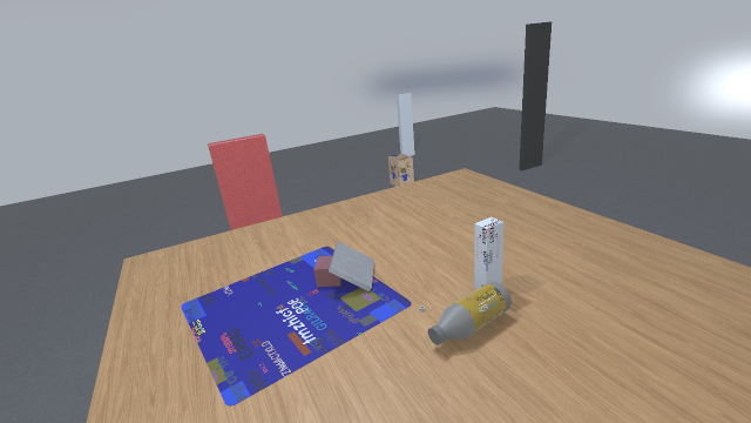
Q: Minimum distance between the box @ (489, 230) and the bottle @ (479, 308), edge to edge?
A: About 0.9 inches
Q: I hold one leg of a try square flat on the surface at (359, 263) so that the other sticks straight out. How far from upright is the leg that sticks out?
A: About 35 degrees
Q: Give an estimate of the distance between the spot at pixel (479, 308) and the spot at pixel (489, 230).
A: About 5.9 inches
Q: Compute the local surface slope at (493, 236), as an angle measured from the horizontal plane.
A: About 90 degrees
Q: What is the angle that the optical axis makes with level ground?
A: About 23 degrees
